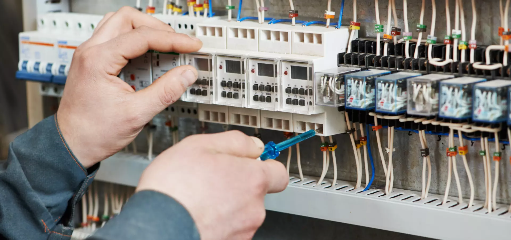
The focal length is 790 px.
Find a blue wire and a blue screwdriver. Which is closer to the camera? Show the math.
Blue wire: pixel (369, 158), depth ≈ 69.5 cm
Blue screwdriver: pixel (285, 144), depth ≈ 61.9 cm
Depths: 61.9 < 69.5
Answer: blue screwdriver
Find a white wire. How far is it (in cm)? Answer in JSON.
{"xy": [365, 156], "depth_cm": 68.6}
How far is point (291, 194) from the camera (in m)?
0.703
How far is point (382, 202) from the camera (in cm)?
65.6
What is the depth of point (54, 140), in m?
0.666
